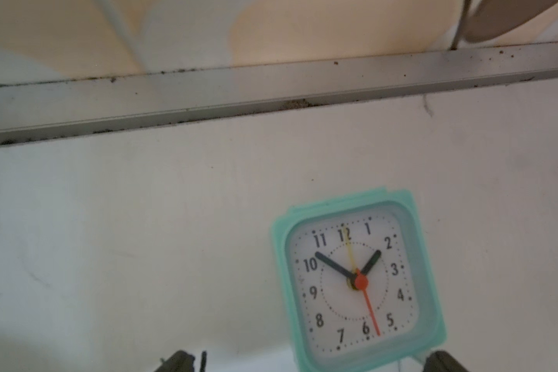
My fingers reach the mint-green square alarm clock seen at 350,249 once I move 19 mm right, 17 mm up and 45 mm forward.
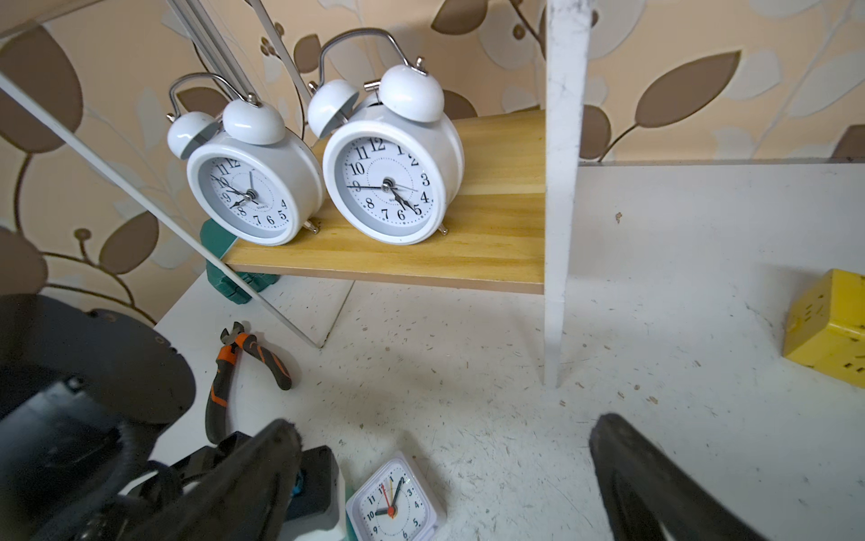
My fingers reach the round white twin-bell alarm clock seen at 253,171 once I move 134 mm left, 47 mm up and 155 mm forward.
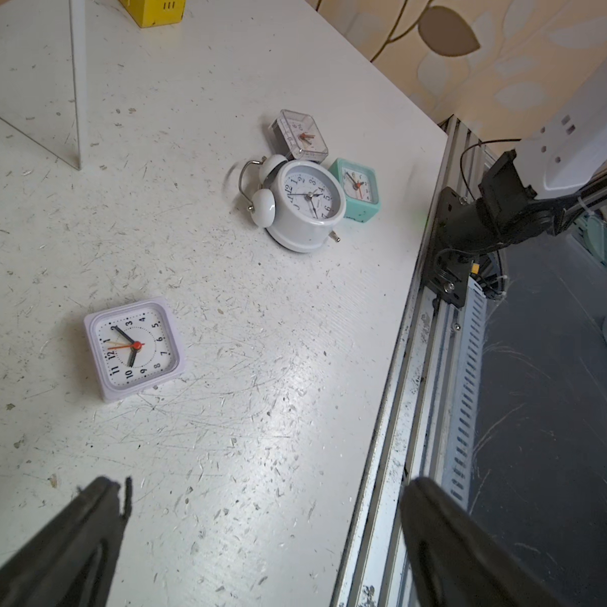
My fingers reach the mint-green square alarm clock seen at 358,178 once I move 119 mm right, 27 mm up and 383 mm forward.
